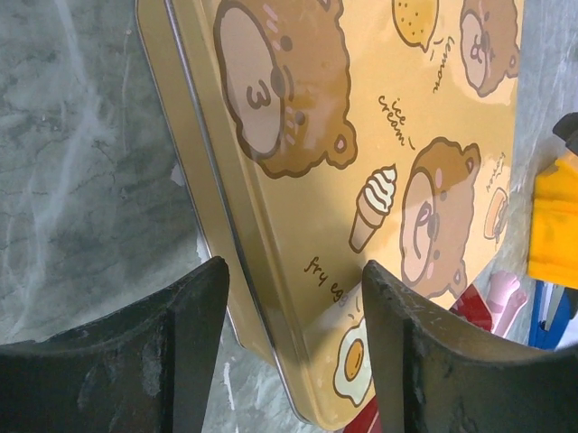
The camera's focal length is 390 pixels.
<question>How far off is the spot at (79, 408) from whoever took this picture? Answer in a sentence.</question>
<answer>In this image, the depth of the spot at (79, 408) is roughly 5.8 cm.</answer>
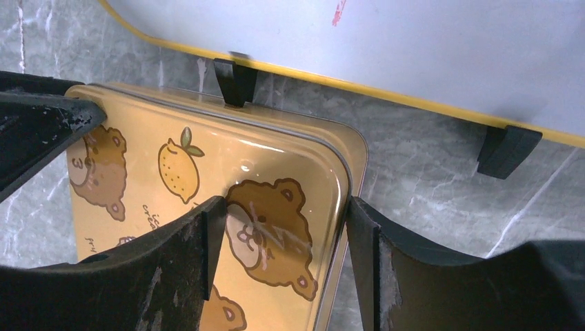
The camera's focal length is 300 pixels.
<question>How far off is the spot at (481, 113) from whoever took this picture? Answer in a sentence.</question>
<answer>In this image, the depth of the spot at (481, 113) is roughly 13.4 cm.</answer>
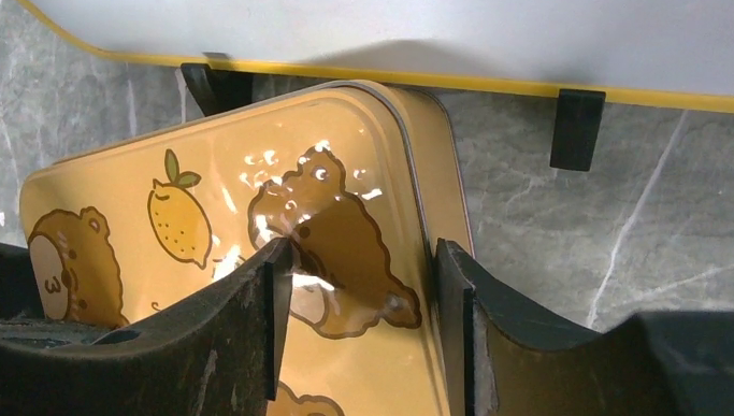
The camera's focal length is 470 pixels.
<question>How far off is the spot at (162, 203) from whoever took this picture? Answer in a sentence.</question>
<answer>In this image, the depth of the spot at (162, 203) is roughly 17.2 cm.</answer>
